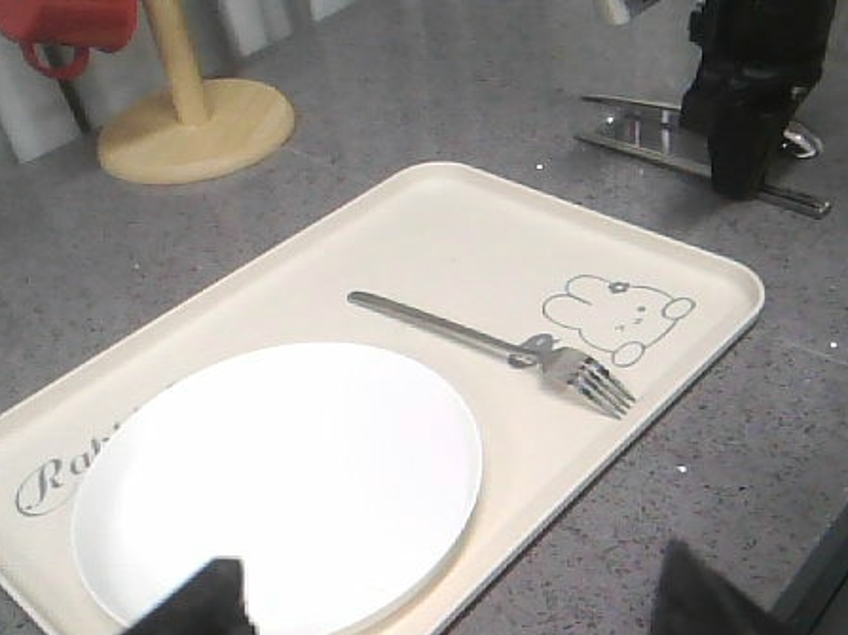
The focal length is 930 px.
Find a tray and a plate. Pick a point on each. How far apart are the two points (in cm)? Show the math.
Tray: at (475, 247), depth ≈ 57.3 cm
Plate: at (315, 463), depth ≈ 44.6 cm
Gap across the image ≈ 14.9 cm
Depth gap = 57.3 - 44.6 = 12.7 cm
Total distance = sqrt(gap across the image^2 + depth gap^2) = sqrt(14.9^2 + 12.7^2) = 19.6 cm
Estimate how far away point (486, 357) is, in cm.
49.6
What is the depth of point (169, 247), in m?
0.616
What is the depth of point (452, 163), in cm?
62.8
